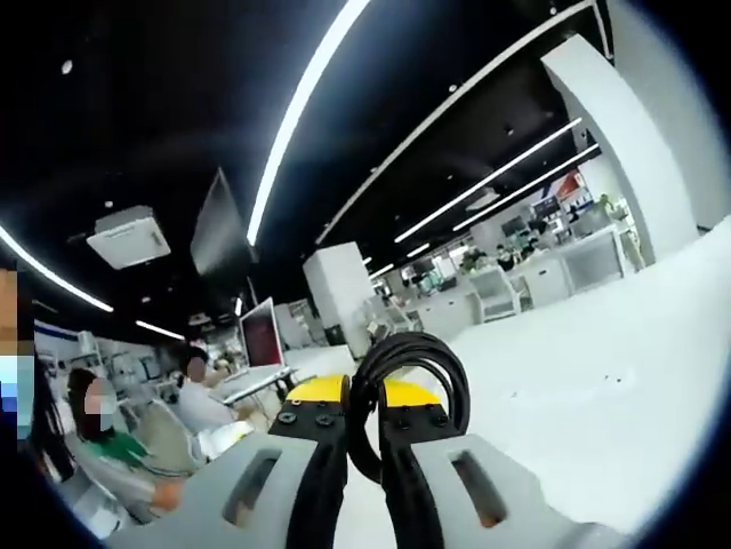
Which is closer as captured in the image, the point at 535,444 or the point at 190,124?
the point at 535,444

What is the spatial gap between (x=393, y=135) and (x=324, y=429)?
2.982m

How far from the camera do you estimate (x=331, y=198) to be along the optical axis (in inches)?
136.55

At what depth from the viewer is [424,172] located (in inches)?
135.38

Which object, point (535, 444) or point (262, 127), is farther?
point (262, 127)

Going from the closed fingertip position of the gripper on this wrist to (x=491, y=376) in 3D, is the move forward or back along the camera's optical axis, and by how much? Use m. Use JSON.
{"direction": "forward", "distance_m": 0.417}

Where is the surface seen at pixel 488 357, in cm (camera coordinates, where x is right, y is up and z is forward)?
(41.6, -28.6, 69.4)

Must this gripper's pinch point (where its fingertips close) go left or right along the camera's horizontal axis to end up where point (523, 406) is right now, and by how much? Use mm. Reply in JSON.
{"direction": "right", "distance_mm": 307}

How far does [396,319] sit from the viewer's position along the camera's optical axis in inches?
132.24

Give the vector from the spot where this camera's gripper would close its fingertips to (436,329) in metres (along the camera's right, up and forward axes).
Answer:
(0.850, -0.631, 2.578)

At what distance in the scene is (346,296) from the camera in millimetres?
4309

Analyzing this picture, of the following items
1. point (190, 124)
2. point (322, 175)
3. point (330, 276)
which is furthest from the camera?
point (330, 276)

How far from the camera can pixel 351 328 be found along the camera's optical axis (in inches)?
160.33

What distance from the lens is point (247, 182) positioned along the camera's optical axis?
243.3cm

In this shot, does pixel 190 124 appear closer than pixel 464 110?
Yes

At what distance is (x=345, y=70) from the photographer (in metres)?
1.516

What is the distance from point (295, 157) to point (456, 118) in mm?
1994

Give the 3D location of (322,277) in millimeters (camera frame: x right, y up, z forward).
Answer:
(-765, -97, 4389)

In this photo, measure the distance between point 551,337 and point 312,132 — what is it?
2.532 metres

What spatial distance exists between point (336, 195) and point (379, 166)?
0.797 m

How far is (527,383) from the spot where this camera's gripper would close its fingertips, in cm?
50.7

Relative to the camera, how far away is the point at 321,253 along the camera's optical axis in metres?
4.482

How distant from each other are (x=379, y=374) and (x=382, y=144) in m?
2.989

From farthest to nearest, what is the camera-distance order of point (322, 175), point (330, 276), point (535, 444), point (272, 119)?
point (330, 276) > point (322, 175) > point (272, 119) > point (535, 444)

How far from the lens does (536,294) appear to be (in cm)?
174.3

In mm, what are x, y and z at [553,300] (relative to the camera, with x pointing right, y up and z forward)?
(1625, -242, 1588)

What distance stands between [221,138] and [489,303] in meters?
3.047
